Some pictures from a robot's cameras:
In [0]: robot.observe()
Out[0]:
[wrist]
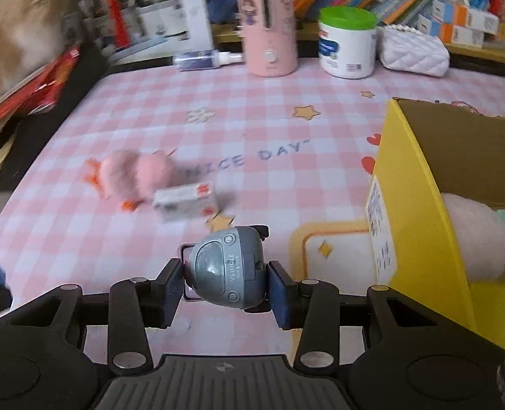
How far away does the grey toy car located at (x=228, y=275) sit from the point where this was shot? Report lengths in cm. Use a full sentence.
Judging by eye, the grey toy car located at (x=228, y=275) is 11.9 centimeters from the camera.
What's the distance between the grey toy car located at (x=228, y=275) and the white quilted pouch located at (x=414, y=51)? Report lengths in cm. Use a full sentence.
Going straight from the grey toy car located at (x=228, y=275) to the white quilted pouch located at (x=414, y=51) covers 48.5 centimeters.
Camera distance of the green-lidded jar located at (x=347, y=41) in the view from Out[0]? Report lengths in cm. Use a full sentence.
The green-lidded jar located at (x=347, y=41) in the view from Out[0] appears at a camera distance of 40.1 centimeters.
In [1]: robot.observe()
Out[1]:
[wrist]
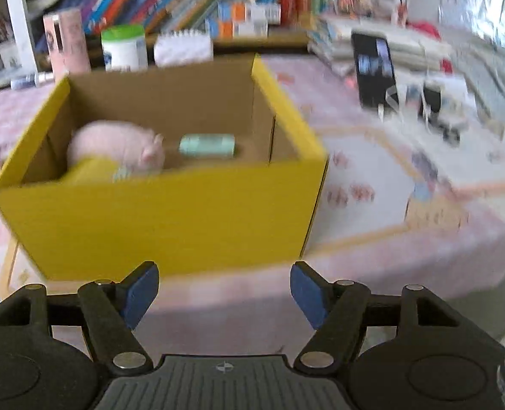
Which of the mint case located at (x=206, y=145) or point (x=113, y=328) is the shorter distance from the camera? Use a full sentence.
Between point (x=113, y=328) and the mint case located at (x=206, y=145), the nearer to the camera turns out to be point (x=113, y=328).
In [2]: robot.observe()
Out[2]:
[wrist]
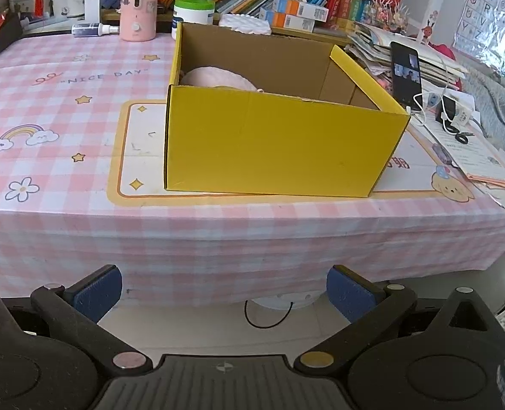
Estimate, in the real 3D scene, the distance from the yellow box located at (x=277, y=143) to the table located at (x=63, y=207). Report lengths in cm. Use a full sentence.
The vector from the yellow box located at (x=277, y=143) to the table located at (x=63, y=207) has a length of 21.1 centimeters.
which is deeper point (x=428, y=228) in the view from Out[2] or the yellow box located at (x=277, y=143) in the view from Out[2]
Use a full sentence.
As for point (x=428, y=228) in the view from Out[2] and the yellow box located at (x=277, y=143) in the view from Out[2], the farther away is point (x=428, y=228) in the view from Out[2].
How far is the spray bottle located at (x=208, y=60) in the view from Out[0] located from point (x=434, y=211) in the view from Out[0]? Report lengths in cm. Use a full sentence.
distance from the spray bottle located at (x=208, y=60) in the view from Out[0] to point (x=434, y=211) in the view from Out[0] is roughly 45.0 centimeters
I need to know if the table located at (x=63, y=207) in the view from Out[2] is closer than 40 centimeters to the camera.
Yes
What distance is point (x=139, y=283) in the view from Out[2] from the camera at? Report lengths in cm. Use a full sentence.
The camera sees point (x=139, y=283) in the view from Out[2] at a depth of 35.4 centimeters.
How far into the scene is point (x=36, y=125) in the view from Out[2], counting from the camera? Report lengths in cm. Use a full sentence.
The camera sees point (x=36, y=125) in the view from Out[2] at a depth of 34.2 centimeters.
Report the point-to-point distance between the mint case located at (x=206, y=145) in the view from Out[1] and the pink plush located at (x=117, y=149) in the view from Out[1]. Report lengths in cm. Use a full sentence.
In the real scene, the mint case located at (x=206, y=145) in the view from Out[1] and the pink plush located at (x=117, y=149) in the view from Out[1] are separated by 11.7 centimeters, point to point.
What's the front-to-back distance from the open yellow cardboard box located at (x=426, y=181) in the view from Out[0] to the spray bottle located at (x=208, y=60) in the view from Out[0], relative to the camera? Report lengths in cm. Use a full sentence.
The depth offset of the spray bottle located at (x=208, y=60) in the view from Out[0] relative to the open yellow cardboard box located at (x=426, y=181) in the view from Out[0] is 33.6 centimeters.
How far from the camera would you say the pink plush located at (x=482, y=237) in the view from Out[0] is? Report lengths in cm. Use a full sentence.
The distance from the camera to the pink plush located at (x=482, y=237) in the view from Out[0] is 17.1 centimeters.
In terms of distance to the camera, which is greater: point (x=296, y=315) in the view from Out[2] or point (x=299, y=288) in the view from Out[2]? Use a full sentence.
Of point (x=296, y=315) in the view from Out[2] and point (x=299, y=288) in the view from Out[2], the camera is farther from point (x=296, y=315) in the view from Out[2].
